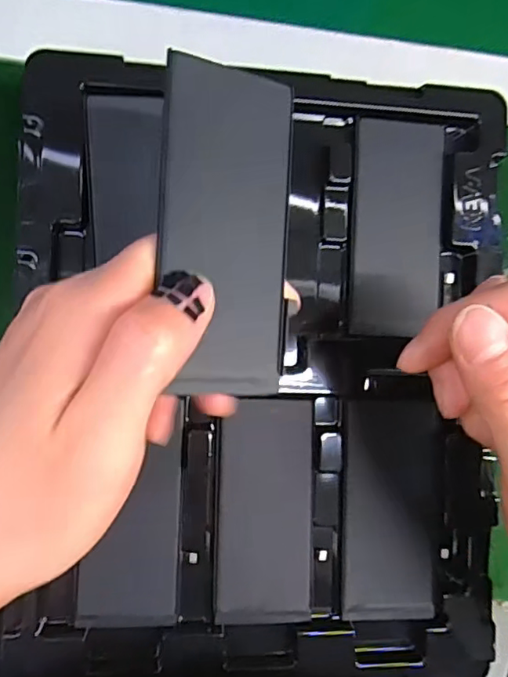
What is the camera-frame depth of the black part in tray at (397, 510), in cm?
25.2
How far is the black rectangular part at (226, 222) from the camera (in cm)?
16.9
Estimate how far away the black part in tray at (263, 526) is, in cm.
24.6
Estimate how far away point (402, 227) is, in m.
0.25
